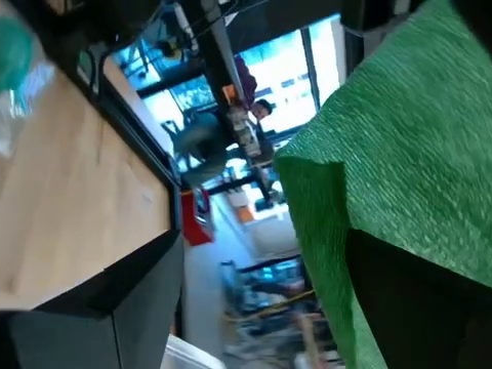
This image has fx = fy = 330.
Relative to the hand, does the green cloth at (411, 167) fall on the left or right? Confirmed: right.
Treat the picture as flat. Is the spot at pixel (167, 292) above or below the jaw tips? In the picture, the spot at pixel (167, 292) is below the jaw tips.
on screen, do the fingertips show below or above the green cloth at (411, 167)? In the photo, the fingertips are below the green cloth at (411, 167).
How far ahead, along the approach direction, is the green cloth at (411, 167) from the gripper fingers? Around 1.2 centimetres to go.
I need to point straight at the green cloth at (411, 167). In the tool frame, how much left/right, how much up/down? It's 4.9 centimetres right and 2.2 centimetres up in the gripper's frame.
